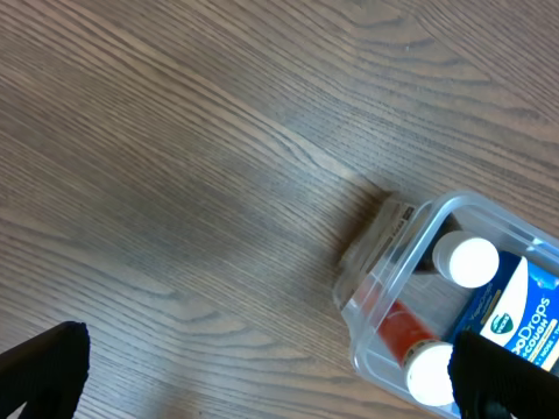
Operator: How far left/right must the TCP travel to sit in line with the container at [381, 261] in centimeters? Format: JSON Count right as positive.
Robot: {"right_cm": 7.6}
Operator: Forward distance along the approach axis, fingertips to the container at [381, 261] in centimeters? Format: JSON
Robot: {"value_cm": 14.1}
